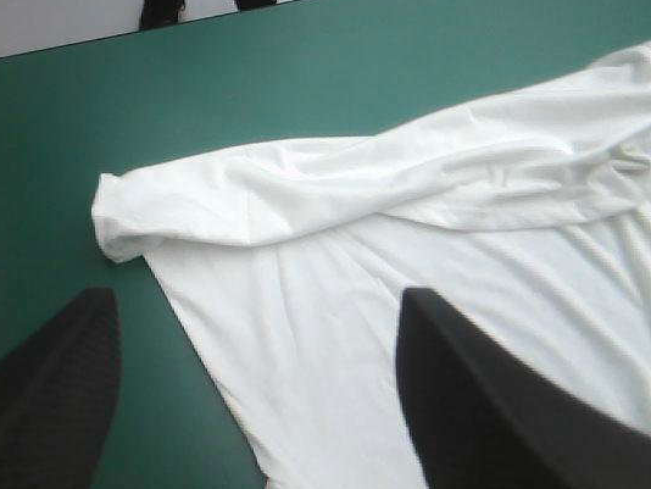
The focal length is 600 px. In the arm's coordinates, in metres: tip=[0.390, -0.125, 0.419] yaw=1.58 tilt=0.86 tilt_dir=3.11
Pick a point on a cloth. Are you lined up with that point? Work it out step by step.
Cloth: pixel (502, 201)
Going straight down, the gripper lands at: (241, 452)
Error right in the image ≈ 0.218 m
Error up in the image ≈ 0.183 m
Image right, in the arm's axes = (cos(yaw), sin(yaw)) = (cos(1.58), sin(1.58)) = (-0.009, 1.000)
Image up, in the arm's axes = (-sin(yaw), cos(yaw)) = (-1.000, -0.009)
Move = error right * image right + error up * image up = 0.218 * (-0.009, 1.000) + 0.183 * (-1.000, -0.009) = (-0.185, 0.216) m
Goal = tip + move = (0.390, -0.125) + (-0.185, 0.216) = (0.205, 0.091) m
Distance to move = sqrt((-0.185)^2 + 0.216^2) = 0.284 m
Lined up (within 0.02 m)? 0.284 >= 0.02, so no
